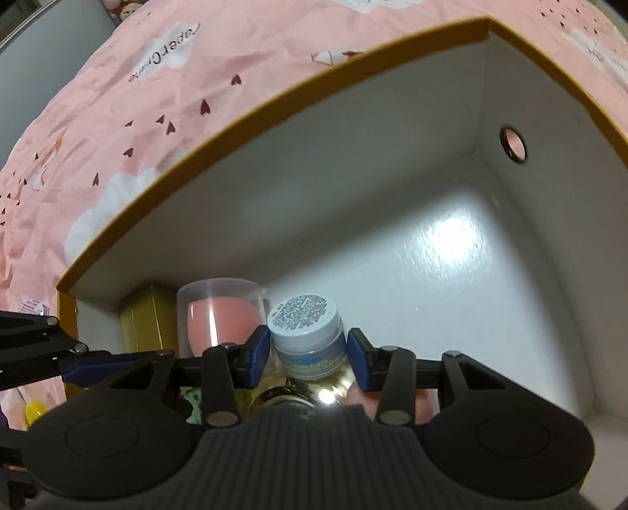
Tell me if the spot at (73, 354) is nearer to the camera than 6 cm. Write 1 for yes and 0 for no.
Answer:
0
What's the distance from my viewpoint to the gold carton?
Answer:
Looks like 18.0 cm.
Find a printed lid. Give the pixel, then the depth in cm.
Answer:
(303, 325), 12.9 cm
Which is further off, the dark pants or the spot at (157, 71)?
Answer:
The camera can't see the dark pants from here.
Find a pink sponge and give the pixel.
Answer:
(220, 314)
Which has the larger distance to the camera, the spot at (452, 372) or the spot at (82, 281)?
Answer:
The spot at (82, 281), it's more distant.
